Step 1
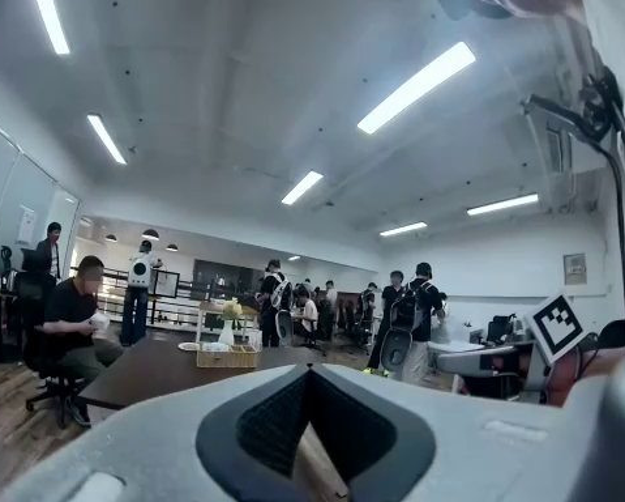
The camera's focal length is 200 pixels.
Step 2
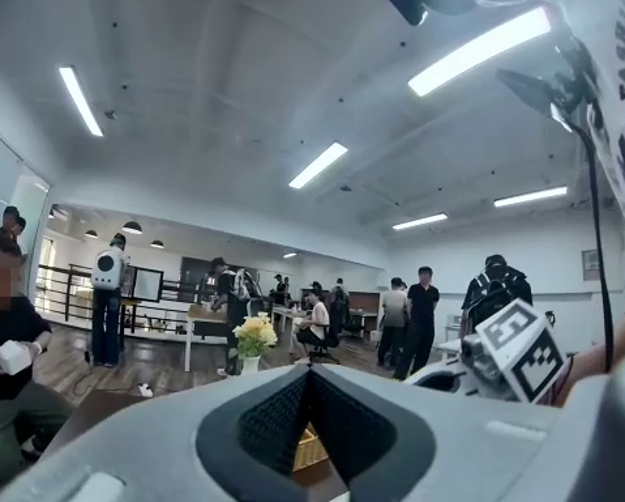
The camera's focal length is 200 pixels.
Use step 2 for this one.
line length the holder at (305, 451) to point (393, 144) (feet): 12
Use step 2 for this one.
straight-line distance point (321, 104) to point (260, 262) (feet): 17
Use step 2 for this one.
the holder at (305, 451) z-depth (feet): 1
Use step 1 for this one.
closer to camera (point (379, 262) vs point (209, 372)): point (209, 372)
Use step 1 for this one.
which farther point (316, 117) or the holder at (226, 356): point (316, 117)
